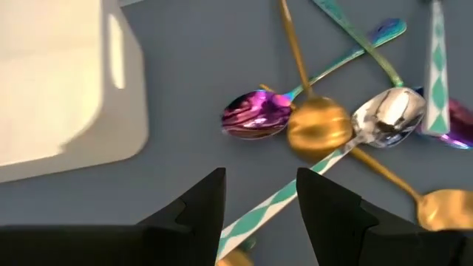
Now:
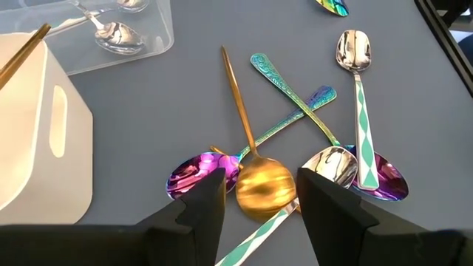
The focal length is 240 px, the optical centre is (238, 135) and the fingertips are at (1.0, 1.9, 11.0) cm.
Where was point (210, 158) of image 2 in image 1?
[263, 95]
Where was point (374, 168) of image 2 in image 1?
[445, 112]
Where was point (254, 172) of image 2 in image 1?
[308, 112]
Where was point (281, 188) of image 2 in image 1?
[336, 129]
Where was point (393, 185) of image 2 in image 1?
[467, 133]
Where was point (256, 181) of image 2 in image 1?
[310, 121]
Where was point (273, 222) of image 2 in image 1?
[327, 162]
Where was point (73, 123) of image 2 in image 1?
[128, 55]
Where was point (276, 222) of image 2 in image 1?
[329, 163]
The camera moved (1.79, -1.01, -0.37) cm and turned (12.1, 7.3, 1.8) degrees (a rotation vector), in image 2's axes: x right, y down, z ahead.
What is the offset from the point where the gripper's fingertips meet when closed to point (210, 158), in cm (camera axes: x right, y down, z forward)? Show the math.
In image 1: (263, 95)
Lens distortion: small
Corrected for the turn = (263, 95) rotated by (-12.1, -7.3, -1.8) degrees = (232, 146)
Shift in x = 232 - 210 = 22 px
Pixels from centre = 232 - 238 = -6 px
Depth = (focal length · move right - pixels from centre · move ahead) / shift = (240 · 1.79 - (-6) · (-0.37)) / 22 = (429.6 - 2.22) / 22 = 427.38 / 22 = 19.4 cm
Right of the camera = (x - centre x) · depth / focal length = (210 - 238) · 19.4 / 240 = -2.3 cm
Down from the camera = (y - centre y) · depth / focal length = (158 - 135) · 19.4 / 240 = 1.9 cm
From the fingertips = (right, down, depth) - fingertips = (-2.3, 1.9, 19.4) - (1.0, 1.9, 11.0) = (-3.3, 0.0, 8.4) cm
Between the fingers? no
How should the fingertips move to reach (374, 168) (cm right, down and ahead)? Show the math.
In image 1: (445, 112)
Lens distortion: small
Corrected for the turn = (445, 112) rotated by (-12.1, -7.3, -1.8) degrees = (397, 157)
Shift in x = 397 - 374 = 23 px
Pixels from centre = 397 - 238 = 159 px
Depth = (focal length · move right - pixels from centre · move ahead) / shift = (240 · 1.79 - 159 · (-0.37)) / 23 = (429.6 - (-58.83)) / 23 = 488.43 / 23 = 21.2 cm
Right of the camera = (x - centre x) · depth / focal length = (374 - 238) · 21.2 / 240 = 12.0 cm
Down from the camera = (y - centre y) · depth / focal length = (168 - 135) · 21.2 / 240 = 2.9 cm
From the fingertips = (right, down, depth) - fingertips = (12.0, 2.9, 21.2) - (1.0, 1.9, 11.0) = (11.0, 1.0, 10.2) cm
Between the fingers? no
